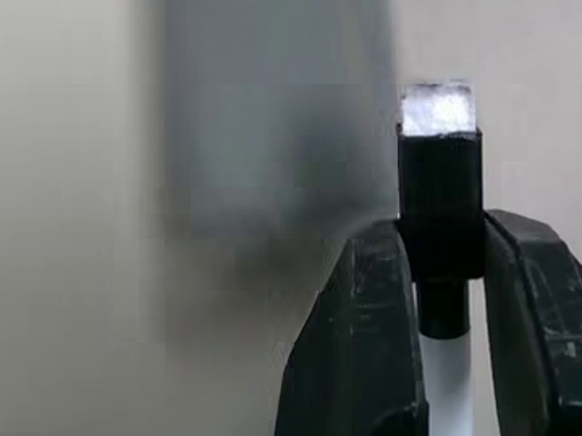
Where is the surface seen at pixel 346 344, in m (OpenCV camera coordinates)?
(0.006, 0.013, 0.069)

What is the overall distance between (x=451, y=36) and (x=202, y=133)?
77mm

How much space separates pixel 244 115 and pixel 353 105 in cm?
3.2

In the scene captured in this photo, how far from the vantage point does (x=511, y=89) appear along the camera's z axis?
0.173 meters

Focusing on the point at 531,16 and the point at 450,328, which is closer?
the point at 450,328

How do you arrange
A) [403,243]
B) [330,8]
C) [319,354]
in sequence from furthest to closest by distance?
[330,8]
[403,243]
[319,354]

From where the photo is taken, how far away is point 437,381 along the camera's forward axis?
102mm

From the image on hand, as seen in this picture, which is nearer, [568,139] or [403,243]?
[403,243]

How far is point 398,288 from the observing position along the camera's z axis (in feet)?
0.252

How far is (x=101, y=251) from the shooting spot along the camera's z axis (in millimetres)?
193

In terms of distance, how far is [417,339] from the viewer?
6.9cm

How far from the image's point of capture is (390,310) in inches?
2.86

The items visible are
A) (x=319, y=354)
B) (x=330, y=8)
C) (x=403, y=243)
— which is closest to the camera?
(x=319, y=354)

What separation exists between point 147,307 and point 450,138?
117 mm

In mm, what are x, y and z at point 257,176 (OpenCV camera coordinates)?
(-9, -11, 177)

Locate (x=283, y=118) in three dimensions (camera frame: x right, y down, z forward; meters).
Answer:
(-0.002, -0.027, 0.171)

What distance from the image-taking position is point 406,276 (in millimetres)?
80

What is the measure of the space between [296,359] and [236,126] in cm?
11.7

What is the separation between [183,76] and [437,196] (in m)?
0.112

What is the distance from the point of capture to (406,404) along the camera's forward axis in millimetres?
62

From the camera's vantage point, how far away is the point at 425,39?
179mm

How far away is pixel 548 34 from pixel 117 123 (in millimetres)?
129
